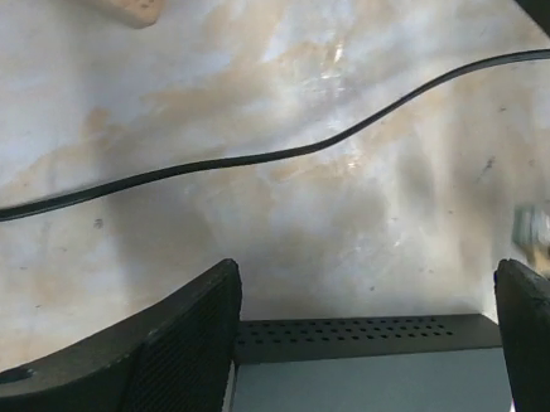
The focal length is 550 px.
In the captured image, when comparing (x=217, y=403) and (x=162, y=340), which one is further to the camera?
(x=217, y=403)

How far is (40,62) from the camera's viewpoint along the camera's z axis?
134 millimetres

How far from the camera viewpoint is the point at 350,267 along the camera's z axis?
17.2 centimetres

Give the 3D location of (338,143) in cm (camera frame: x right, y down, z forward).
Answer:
(1.9, -1.9, 16.0)

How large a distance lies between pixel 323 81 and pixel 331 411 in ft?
0.305

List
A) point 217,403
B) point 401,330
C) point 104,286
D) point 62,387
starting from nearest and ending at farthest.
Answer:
point 62,387
point 217,403
point 104,286
point 401,330

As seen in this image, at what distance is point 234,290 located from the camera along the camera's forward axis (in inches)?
5.60

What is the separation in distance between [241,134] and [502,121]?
8.9 cm

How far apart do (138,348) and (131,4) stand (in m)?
0.063

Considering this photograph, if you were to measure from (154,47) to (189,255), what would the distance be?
55 millimetres

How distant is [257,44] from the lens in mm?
146

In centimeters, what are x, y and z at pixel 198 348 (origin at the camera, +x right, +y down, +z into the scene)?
(-1.5, 2.9, 11.5)

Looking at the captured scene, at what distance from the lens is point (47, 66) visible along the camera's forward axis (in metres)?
0.135

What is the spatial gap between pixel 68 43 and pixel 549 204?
0.164 m

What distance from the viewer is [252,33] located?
0.477 feet

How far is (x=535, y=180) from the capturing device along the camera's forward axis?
0.186 meters

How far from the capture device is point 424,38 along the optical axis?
0.523 ft

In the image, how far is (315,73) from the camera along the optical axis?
153 millimetres

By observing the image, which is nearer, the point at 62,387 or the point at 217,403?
the point at 62,387

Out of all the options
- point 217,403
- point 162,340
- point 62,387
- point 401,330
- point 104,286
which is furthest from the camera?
point 401,330

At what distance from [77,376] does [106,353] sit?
12 millimetres

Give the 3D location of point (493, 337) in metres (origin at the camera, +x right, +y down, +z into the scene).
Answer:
(0.074, 0.045, 0.176)
